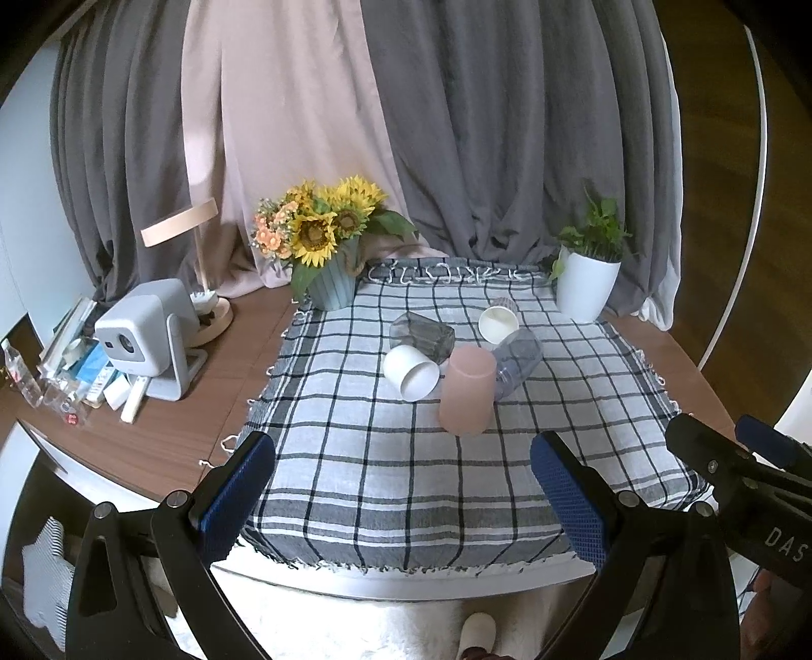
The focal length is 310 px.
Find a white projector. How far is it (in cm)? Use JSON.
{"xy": [144, 335], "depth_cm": 35.8}
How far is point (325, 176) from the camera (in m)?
0.61
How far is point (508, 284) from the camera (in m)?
0.73
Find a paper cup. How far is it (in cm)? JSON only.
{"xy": [498, 320], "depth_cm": 53.4}
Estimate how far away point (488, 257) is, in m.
0.74
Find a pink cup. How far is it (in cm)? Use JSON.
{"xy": [467, 391], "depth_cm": 35.6}
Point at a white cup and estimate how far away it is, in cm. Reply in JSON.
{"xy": [410, 372], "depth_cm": 44.0}
